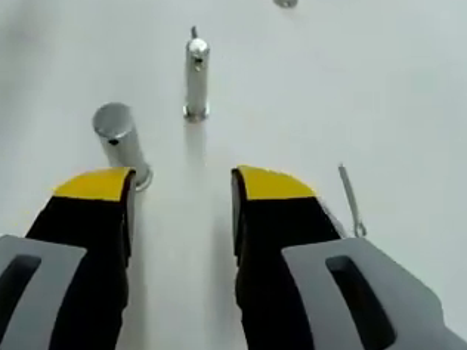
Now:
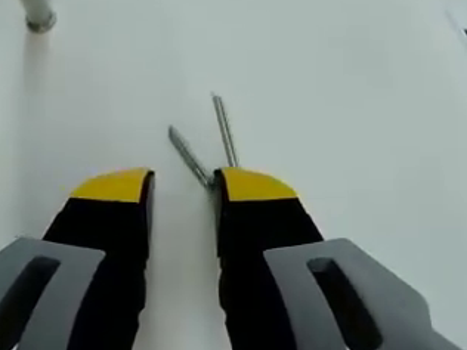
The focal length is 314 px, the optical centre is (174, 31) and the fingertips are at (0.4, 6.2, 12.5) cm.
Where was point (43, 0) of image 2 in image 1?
[205, 96]
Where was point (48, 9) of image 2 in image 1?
[204, 102]
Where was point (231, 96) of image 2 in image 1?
[351, 166]
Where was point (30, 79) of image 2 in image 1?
[194, 160]
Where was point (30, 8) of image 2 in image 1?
[192, 102]
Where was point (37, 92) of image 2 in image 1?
[202, 171]
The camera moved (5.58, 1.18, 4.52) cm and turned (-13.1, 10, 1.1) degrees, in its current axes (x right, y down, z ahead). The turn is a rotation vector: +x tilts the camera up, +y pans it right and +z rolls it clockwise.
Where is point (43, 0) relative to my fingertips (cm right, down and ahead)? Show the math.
Match in image 1: (205, 96)
Lens distortion: too large to triangulate
Estimated depth: about 15.9 cm
Right of the camera: about -7.1 cm
Down from the camera: about -1.7 cm
Offset = (right, down, depth) - fingertips = (-7.1, -1.7, 15.9) - (0.4, 6.2, 12.5) = (-7.5, -7.9, 3.4) cm
If I closed now, would that point be between the fingertips? no
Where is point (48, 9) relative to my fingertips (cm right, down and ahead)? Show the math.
Match in image 1: (204, 102)
Lens distortion: too large to triangulate
Estimated depth: about 16.7 cm
Right of the camera: about -7.2 cm
Down from the camera: about -1.3 cm
Offset = (right, down, depth) - fingertips = (-7.2, -1.3, 16.7) - (0.4, 6.2, 12.5) = (-7.6, -7.5, 4.2) cm
If I closed now, would that point be between the fingertips? no
